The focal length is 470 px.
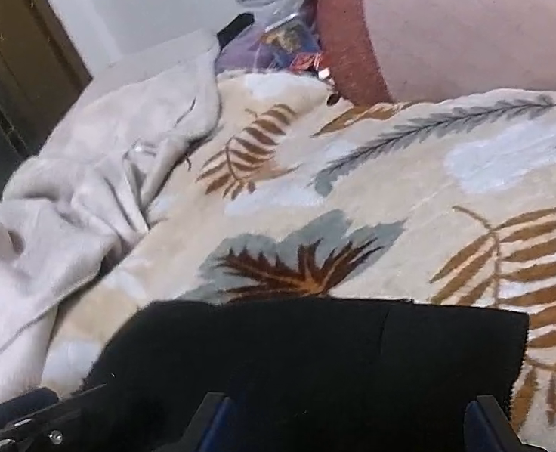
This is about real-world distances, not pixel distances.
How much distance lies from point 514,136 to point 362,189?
0.134 meters

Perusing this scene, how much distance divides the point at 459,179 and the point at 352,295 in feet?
0.411

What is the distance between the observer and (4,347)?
1.077 feet

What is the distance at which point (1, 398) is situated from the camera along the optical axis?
1.051ft

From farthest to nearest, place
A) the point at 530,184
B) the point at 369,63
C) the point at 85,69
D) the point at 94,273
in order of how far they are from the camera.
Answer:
the point at 85,69 → the point at 369,63 → the point at 94,273 → the point at 530,184

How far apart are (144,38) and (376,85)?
859 mm

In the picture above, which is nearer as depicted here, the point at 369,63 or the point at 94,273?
the point at 94,273

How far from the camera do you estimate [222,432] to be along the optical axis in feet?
0.327

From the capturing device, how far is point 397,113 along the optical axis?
46.4cm

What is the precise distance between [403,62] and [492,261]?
0.327 meters

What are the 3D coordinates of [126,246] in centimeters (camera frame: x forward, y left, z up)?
(43.5, 14.7, -1.6)

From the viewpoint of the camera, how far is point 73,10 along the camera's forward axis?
1.136 meters

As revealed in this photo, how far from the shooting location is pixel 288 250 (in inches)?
13.36

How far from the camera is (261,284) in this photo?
0.318 meters

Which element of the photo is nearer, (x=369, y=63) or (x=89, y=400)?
(x=89, y=400)

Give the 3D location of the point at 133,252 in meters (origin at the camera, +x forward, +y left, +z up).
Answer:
(0.418, 0.135, -0.022)

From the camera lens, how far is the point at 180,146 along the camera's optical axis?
0.592 metres

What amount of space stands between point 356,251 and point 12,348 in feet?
0.936

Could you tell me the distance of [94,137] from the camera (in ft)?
2.432

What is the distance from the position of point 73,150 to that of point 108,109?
9.0cm

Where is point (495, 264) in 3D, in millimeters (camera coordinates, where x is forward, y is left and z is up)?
(247, -125, -20)

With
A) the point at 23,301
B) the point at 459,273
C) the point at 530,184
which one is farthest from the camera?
the point at 23,301

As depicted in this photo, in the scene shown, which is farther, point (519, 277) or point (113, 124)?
point (113, 124)
